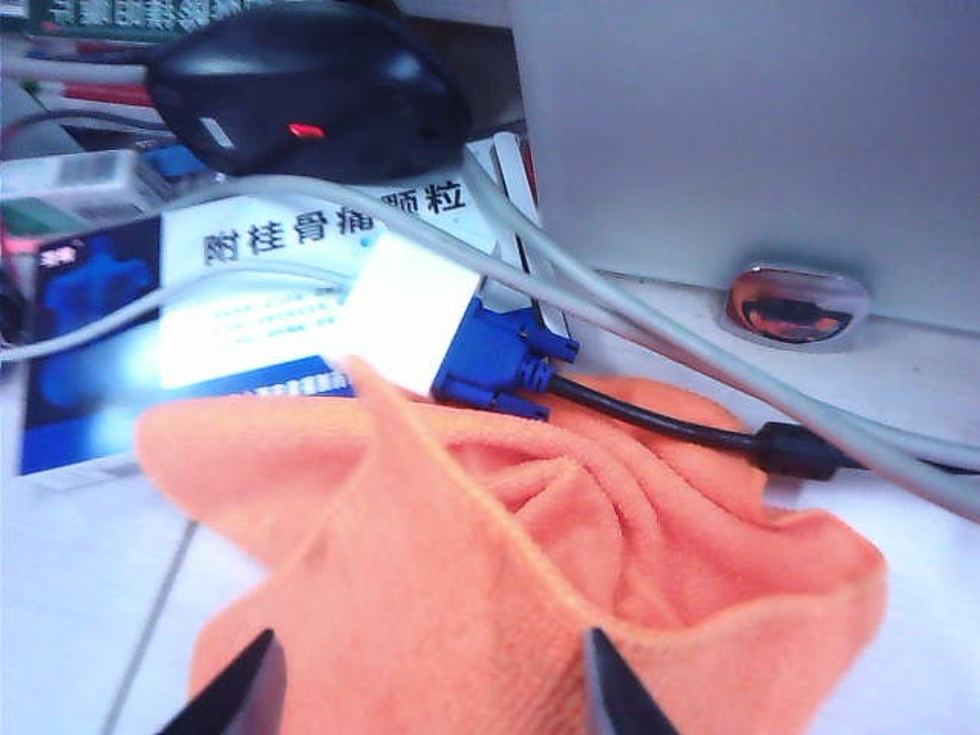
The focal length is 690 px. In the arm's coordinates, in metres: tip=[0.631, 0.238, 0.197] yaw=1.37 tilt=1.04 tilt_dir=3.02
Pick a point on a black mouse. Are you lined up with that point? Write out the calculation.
Black mouse: at (325, 91)
Spot straight below the gripper: (494, 670)
Gap right in the image ≈ -0.058 m
Gap up in the image ≈ 0.173 m
Image right, in the arm's axes = (cos(yaw), sin(yaw)) = (cos(1.37), sin(1.37)) = (0.199, 0.980)
Image up, in the arm's axes = (-sin(yaw), cos(yaw)) = (-0.980, 0.199)
Move = gap right × image right + gap up × image up = -0.058 × (0.199, 0.980) + 0.173 × (-0.980, 0.199) = (-0.181, -0.022) m
Goal = tip + move = (0.631, 0.238) + (-0.181, -0.022) = (0.450, 0.216) m
Length of the move = √((-0.181)² + (-0.022)²) = 0.182 m
Lined up (within 0.02 m)? 0.182 ≥ 0.02, so no
